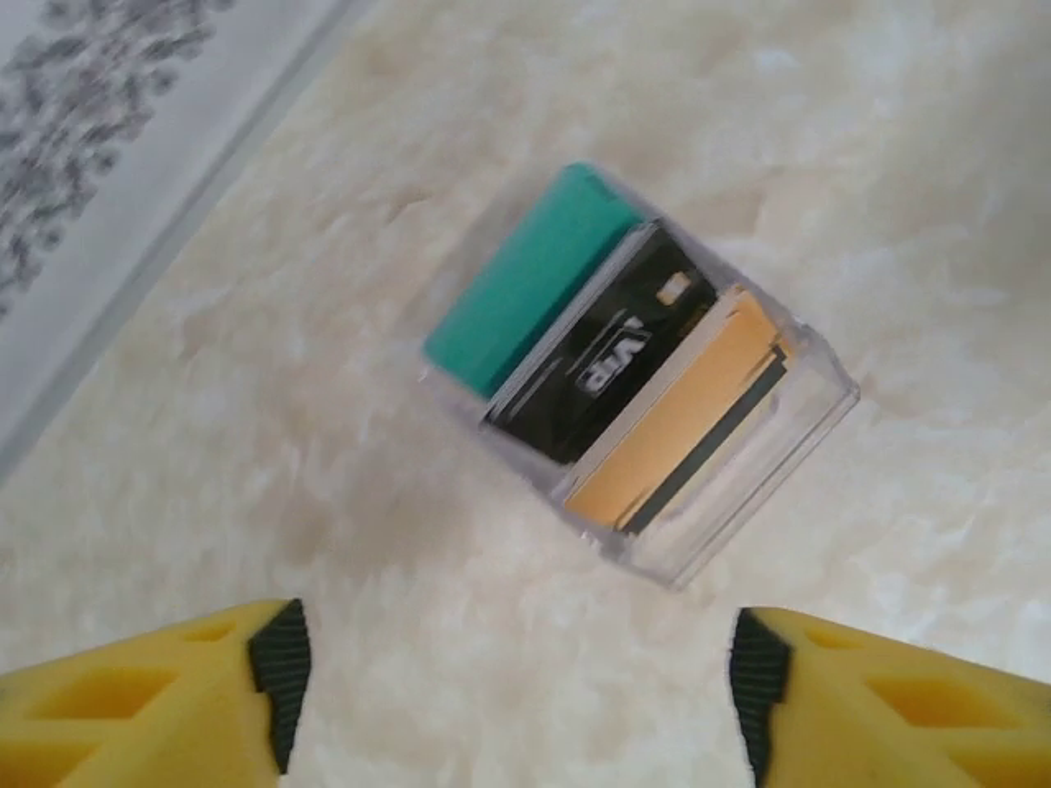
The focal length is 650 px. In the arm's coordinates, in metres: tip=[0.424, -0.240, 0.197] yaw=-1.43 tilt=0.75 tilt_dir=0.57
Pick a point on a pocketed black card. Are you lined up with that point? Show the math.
Pocketed black card: at (659, 296)
Spot straight below the gripper: (679, 575)
Offset right in the image ~ 0.004 m
Offset up in the image ~ 0.098 m
Image right, in the arm's axes = (cos(yaw), sin(yaw)) = (cos(-1.43), sin(-1.43)) = (0.140, -0.990)
Image up, in the arm's axes = (-sin(yaw), cos(yaw)) = (0.990, 0.140)
Move = offset right * image right + offset up * image up = 0.004 * (0.140, -0.990) + 0.098 * (0.990, 0.140) = (0.098, 0.010) m
New position = tip + move = (0.424, -0.240) + (0.098, 0.010) = (0.522, -0.230) m
Length of the move = sqrt(0.098**2 + 0.010**2) = 0.099 m
Lined up (within 0.02 m)? 0.099 >= 0.02, so no
